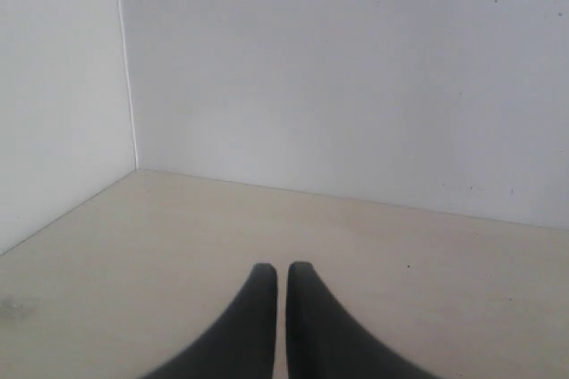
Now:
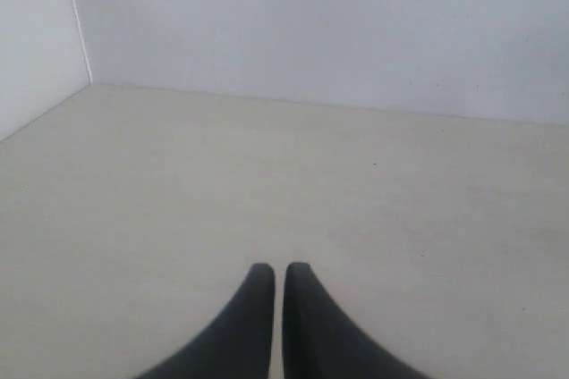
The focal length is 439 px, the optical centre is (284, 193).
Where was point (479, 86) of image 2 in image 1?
[508, 198]
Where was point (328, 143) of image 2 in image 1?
[357, 245]
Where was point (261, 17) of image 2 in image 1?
[299, 121]
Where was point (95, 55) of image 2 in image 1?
[142, 144]
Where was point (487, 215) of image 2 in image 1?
[520, 340]
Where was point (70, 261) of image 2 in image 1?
[97, 354]
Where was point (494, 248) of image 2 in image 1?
[529, 378]
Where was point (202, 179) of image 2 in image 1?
[232, 274]
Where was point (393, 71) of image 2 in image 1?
[422, 178]
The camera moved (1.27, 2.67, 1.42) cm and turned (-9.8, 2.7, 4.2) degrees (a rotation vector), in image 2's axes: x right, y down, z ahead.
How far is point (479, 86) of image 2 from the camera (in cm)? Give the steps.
Same point in image 1: (508, 198)
Lens distortion: small
Corrected for the turn = (508, 198) rotated by (9.8, -2.7, -4.2) degrees = (483, 107)
Parallax in y = 107 - 86 = 21 px
Pixels from centre = 107 - 193 = -86 px
Depth = (focal length · move down - pixels from centre · move ahead) / parallax = (439 · 2.67 - (-86) · 1.42) / 21 = (1172.13 - (-122.12)) / 21 = 1294.25 / 21 = 61.6 cm
